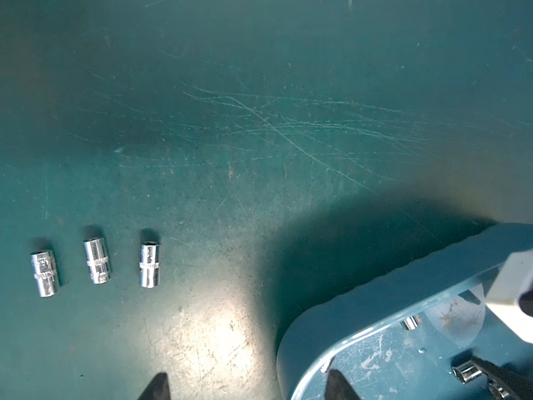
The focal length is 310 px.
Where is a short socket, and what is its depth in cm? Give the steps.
Pixel: (150, 249)
Edge pixels: (149, 287), (150, 241)
Size in pixels = sqrt((150 - 149)**2 + (287 - 241)**2) = 46 px
Actual size ~ 2.9 cm
Distance = focal length * actual size / size in pixels = 310 * 2.9 / 46 = 19.5 cm
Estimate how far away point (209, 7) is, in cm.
18.9
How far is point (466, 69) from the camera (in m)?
0.219
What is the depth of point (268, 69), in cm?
19.8
